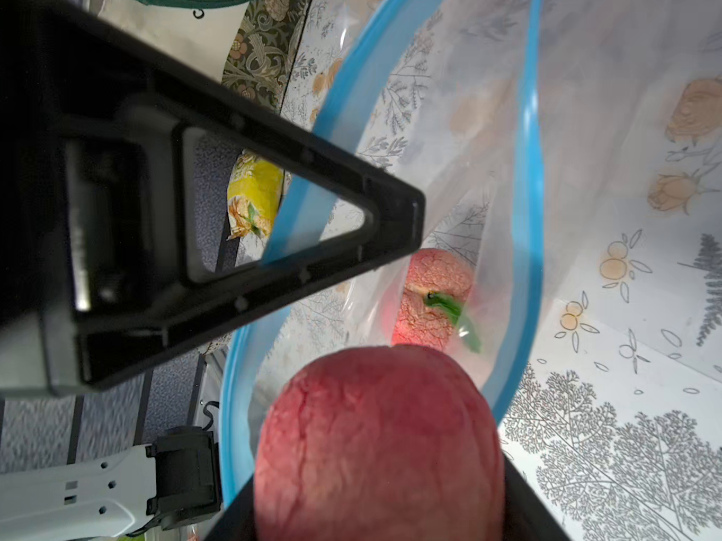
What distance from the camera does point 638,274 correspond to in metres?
0.180

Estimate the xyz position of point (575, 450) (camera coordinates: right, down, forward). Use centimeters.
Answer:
(12.3, 9.5, 19.7)

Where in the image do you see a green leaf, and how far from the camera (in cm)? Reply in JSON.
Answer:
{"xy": [435, 302], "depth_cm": 24.2}

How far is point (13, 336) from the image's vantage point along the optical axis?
0.068 m

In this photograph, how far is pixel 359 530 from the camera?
6.4 cm

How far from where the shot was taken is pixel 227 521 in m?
0.072

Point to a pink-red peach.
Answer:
(379, 456)

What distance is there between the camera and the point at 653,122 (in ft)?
0.591

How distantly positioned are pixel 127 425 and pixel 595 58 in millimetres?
834

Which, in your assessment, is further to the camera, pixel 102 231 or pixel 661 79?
pixel 661 79

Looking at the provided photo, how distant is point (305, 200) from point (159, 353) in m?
0.043

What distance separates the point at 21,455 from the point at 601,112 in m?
0.861

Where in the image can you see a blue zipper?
(530,207)

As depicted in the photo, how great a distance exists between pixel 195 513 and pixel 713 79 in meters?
0.514

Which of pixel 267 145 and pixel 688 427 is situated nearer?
pixel 267 145

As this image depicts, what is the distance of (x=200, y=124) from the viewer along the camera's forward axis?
0.231 ft

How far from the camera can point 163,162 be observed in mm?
73

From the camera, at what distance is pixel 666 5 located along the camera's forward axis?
0.590 ft

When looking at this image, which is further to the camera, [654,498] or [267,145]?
[654,498]

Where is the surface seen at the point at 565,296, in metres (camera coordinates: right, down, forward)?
(0.124, 0.014, 0.208)
